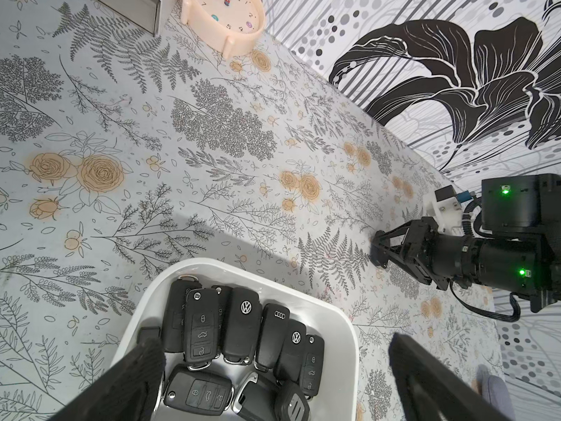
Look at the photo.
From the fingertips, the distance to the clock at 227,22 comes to 41.3 cm.
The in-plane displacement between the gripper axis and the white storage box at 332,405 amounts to 7.4 cm to the right and 24.0 cm down.
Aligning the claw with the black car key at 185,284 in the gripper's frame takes 9.2 cm to the left and 8.8 cm down.
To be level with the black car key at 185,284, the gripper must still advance 12.8 cm.
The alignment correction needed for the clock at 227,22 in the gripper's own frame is 6.7 cm to the left and 16.5 cm up.
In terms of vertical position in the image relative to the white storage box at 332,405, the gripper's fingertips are further up.
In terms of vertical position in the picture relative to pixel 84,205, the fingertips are further down.
